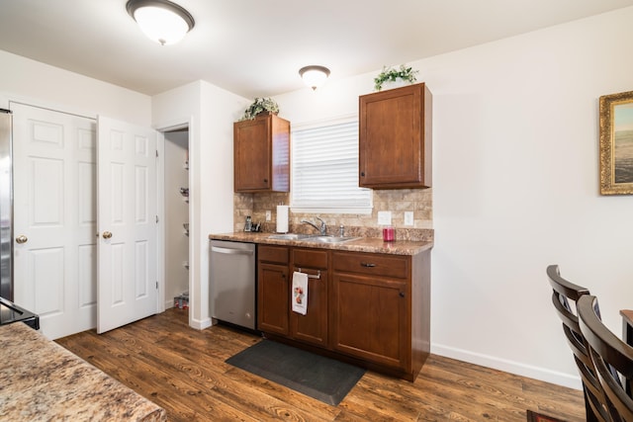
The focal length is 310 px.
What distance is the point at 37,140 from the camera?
2.74 m

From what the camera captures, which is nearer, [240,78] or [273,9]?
[273,9]

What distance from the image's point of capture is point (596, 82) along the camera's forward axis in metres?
2.07

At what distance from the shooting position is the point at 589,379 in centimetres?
75

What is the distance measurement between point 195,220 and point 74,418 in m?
2.85

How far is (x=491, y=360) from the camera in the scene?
2381 mm

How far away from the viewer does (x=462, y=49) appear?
8.21 ft

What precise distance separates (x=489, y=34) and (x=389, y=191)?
1.40 metres

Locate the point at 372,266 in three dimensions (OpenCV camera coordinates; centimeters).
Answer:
(41, 41, 227)

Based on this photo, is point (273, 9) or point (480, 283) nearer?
point (273, 9)

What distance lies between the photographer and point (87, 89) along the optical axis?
310cm

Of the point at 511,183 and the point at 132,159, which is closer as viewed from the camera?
the point at 511,183

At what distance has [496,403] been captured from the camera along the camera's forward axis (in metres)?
1.94

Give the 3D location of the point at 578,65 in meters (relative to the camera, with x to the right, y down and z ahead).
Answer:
(1.80, -1.00, 2.12)

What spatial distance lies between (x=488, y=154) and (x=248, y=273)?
231 centimetres

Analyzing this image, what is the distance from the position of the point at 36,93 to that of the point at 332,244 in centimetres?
298

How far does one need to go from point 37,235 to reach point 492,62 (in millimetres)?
4123

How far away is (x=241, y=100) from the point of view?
11.9 ft

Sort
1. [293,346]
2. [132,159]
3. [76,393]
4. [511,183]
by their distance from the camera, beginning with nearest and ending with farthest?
1. [76,393]
2. [511,183]
3. [293,346]
4. [132,159]

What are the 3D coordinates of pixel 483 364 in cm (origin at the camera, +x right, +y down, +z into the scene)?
(130, 120, 241)

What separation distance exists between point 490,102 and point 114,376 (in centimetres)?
349

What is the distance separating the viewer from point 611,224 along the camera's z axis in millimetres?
2023

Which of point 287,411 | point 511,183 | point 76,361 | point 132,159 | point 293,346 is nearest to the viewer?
point 76,361
